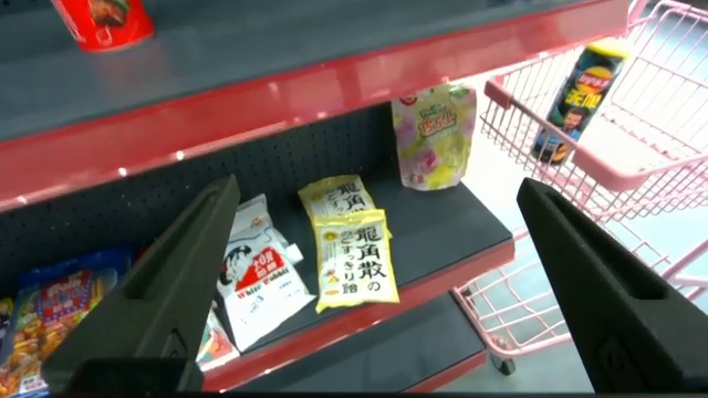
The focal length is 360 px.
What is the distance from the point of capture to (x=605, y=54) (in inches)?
20.64

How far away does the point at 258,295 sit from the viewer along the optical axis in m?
0.571

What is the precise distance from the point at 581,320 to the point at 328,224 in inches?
23.30

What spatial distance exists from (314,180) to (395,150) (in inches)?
7.39

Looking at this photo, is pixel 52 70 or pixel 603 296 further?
pixel 52 70

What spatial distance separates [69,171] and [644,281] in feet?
1.010

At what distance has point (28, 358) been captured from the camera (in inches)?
20.34

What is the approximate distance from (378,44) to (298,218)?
47.2cm

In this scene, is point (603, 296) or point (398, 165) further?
point (398, 165)

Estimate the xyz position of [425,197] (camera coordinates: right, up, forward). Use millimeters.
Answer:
(144, 18, 740)

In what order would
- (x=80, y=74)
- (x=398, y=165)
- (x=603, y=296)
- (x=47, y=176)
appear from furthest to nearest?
(x=398, y=165), (x=80, y=74), (x=47, y=176), (x=603, y=296)

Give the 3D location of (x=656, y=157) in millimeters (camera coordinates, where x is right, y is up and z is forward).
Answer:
(588, 95, 706)

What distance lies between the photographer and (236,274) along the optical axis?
1.912 ft

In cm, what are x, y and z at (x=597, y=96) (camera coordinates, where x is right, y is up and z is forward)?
(38.1, 17.2, 56.6)

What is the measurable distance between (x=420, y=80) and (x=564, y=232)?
0.235 m

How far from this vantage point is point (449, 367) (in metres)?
0.897

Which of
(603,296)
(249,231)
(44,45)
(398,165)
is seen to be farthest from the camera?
(398,165)

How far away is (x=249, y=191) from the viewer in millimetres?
715

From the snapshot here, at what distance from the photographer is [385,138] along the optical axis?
0.768 m

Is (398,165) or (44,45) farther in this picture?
(398,165)

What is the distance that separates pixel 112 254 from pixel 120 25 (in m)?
0.467

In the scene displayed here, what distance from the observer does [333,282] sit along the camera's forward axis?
1.927 feet

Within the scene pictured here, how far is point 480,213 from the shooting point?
70.6cm
